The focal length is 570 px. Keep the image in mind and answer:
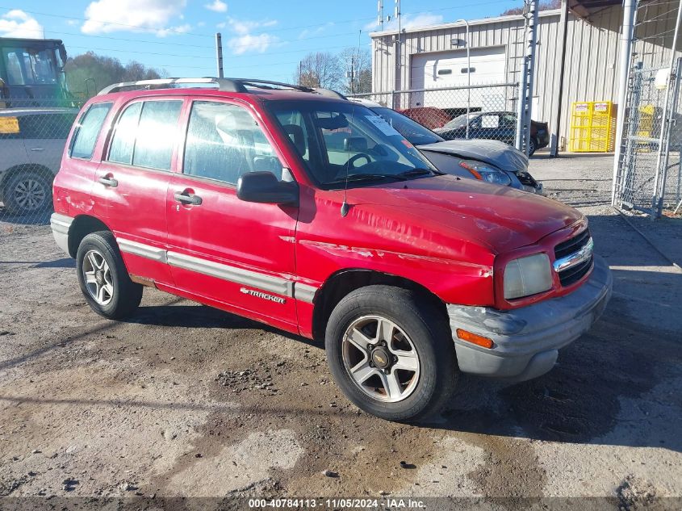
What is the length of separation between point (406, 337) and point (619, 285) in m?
3.50

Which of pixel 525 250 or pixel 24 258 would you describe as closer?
pixel 525 250

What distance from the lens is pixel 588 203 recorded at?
1005 cm

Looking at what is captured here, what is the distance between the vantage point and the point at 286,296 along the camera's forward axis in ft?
11.9

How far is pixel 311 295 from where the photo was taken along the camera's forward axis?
3486 millimetres

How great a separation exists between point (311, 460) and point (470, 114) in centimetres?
1559

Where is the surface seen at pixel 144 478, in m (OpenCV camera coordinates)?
(-0.99, 1.12, 2.85)

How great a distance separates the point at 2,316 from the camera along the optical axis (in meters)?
5.24

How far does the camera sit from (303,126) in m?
3.95

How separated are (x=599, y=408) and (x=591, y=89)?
22698 millimetres

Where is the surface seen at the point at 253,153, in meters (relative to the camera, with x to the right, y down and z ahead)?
(-0.59, -0.69, 3.83)

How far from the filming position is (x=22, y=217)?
398 inches

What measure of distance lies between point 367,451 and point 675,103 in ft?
23.5

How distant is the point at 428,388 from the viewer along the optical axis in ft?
10.0

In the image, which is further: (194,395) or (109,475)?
(194,395)

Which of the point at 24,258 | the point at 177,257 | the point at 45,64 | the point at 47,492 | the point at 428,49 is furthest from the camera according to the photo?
the point at 428,49

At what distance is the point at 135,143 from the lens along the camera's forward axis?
4551mm

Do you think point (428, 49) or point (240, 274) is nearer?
point (240, 274)

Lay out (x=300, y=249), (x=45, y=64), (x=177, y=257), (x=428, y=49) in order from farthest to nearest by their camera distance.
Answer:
(x=428, y=49)
(x=45, y=64)
(x=177, y=257)
(x=300, y=249)

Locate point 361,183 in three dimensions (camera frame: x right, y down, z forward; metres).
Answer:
(0.13, -0.47, 3.67)

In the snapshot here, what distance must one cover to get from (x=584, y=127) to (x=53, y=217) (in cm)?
2135

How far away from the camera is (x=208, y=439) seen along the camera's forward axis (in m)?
3.18

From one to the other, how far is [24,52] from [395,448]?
15.6 meters
